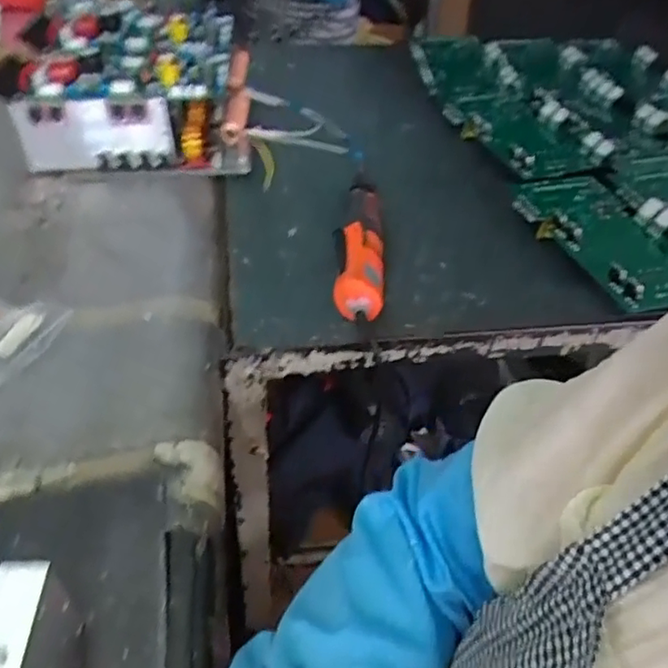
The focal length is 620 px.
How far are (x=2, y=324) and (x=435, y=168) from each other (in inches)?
23.94

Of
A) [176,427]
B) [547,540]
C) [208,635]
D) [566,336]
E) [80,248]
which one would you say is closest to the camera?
[547,540]

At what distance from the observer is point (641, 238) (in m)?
0.693

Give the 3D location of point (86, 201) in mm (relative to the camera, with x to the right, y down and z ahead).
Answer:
(-290, -156, 721)

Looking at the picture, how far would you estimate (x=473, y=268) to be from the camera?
706mm

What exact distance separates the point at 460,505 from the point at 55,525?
276mm

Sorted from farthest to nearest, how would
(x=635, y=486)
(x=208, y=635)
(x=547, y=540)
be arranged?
(x=208, y=635), (x=547, y=540), (x=635, y=486)

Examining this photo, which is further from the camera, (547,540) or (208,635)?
(208,635)

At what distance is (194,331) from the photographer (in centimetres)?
57.0

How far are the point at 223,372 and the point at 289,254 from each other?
0.570ft

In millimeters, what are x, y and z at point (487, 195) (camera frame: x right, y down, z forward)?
(208, -188, 832)

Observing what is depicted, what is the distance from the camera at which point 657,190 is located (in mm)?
790

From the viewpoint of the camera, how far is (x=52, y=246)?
691 millimetres

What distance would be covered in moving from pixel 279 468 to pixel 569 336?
44.0 centimetres

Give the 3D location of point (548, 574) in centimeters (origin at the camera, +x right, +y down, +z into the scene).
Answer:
(9.0, 10.1, 25.7)

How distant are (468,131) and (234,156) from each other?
385 millimetres

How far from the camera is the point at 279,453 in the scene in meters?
0.870

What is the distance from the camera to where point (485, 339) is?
1.943ft

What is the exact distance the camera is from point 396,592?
34.1 centimetres

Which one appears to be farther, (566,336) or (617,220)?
(617,220)

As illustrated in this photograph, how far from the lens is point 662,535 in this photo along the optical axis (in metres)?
0.226

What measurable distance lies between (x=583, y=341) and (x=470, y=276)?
0.144 meters

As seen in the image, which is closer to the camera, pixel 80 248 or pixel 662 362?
pixel 662 362
